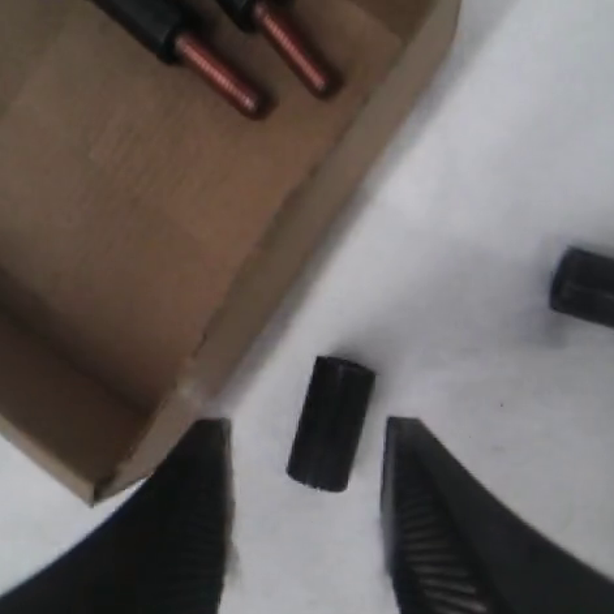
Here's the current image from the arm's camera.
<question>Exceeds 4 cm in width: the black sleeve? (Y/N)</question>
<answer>N</answer>
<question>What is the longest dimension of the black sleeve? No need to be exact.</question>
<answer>I make the black sleeve about 4 cm.</answer>
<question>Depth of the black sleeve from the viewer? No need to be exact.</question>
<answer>It's roughly 17 cm from the lens.</answer>
